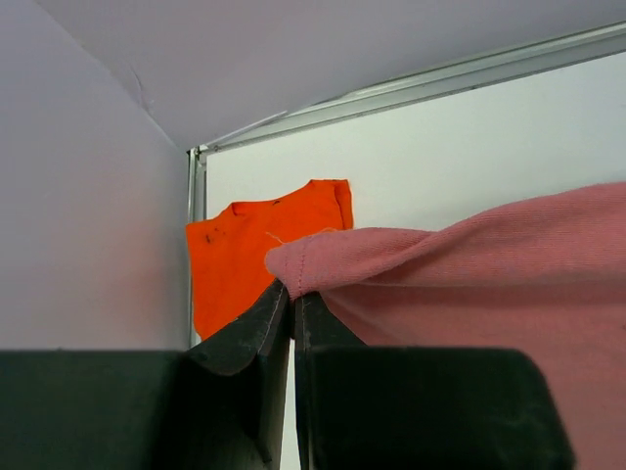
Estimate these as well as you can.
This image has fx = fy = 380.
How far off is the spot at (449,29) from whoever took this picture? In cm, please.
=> 57.2 cm
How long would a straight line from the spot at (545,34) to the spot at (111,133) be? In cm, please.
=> 69.0 cm
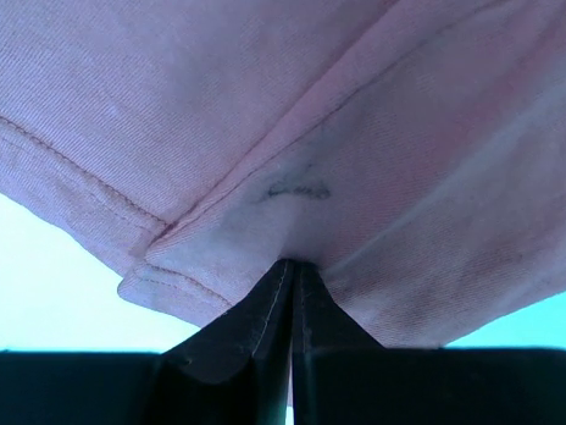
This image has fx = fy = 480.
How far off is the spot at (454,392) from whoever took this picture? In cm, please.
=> 3.2 cm
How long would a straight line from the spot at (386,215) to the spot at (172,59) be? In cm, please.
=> 6.4 cm
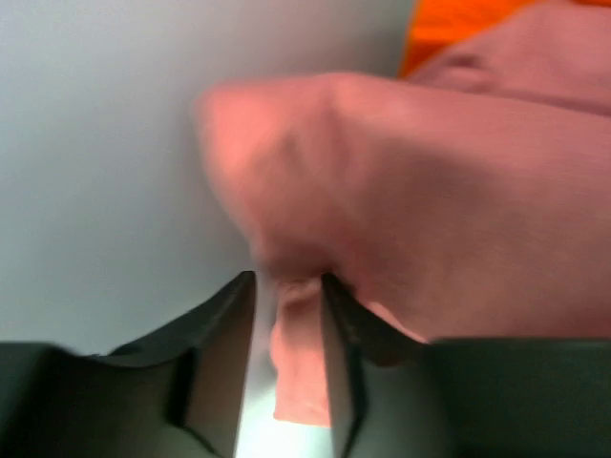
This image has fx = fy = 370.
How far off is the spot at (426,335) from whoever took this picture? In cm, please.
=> 14.1 cm
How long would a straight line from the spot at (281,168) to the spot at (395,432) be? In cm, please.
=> 9.7 cm
